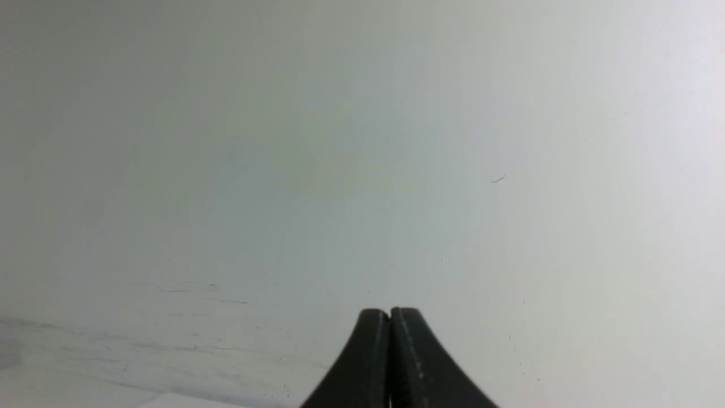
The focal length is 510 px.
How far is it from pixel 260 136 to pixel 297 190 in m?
0.09

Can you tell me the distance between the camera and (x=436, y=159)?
0.67 meters

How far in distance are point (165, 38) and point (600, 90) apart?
1.876 feet

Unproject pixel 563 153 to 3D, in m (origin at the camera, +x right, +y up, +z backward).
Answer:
(0.235, 0.073, -0.636)

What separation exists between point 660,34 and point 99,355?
2.958 feet

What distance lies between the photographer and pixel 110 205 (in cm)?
77.2

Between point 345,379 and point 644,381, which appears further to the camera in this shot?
point 644,381

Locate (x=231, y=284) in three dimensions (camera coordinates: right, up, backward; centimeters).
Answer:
(-20.9, -10.5, -75.5)

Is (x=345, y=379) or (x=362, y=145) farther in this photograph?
(x=362, y=145)

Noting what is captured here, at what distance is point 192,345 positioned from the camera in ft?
2.59

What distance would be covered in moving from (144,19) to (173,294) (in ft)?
1.30

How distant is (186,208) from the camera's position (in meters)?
0.75

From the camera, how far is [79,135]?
0.76 metres

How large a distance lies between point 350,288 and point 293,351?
0.446ft

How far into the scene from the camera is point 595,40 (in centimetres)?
60.9

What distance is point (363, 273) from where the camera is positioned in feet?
2.32

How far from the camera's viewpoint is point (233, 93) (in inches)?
27.75

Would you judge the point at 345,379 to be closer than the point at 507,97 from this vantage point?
Yes

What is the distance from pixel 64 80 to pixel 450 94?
554 millimetres

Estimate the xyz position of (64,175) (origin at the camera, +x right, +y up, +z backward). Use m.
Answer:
(-0.464, 0.056, -0.776)

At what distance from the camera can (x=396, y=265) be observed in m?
0.70
